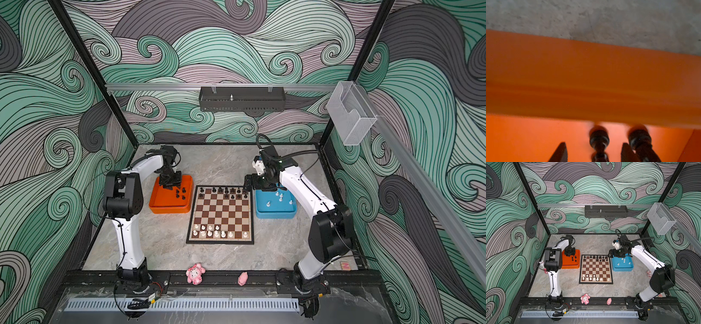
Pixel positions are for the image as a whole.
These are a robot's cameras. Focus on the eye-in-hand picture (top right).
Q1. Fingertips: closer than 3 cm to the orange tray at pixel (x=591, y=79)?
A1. no

